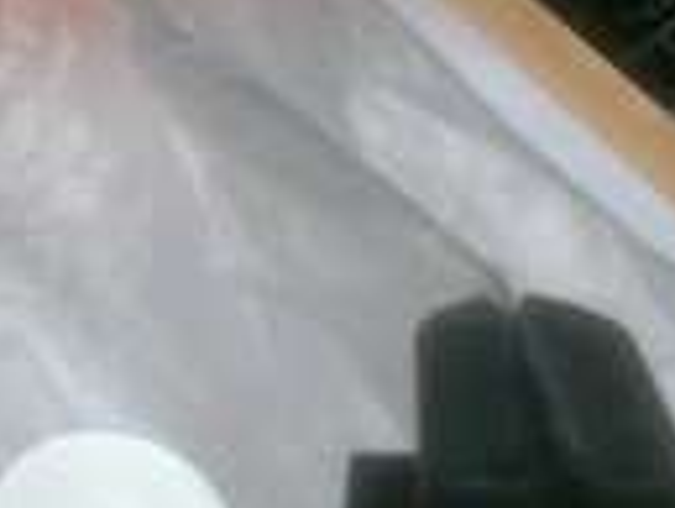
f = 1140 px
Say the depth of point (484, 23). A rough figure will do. about 52 centimeters
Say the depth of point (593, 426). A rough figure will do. about 8 centimeters
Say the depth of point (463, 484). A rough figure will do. about 8 centimeters
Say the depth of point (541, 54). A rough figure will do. about 52 centimeters
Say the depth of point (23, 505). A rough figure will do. about 18 centimeters
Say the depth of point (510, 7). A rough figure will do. about 55 centimeters
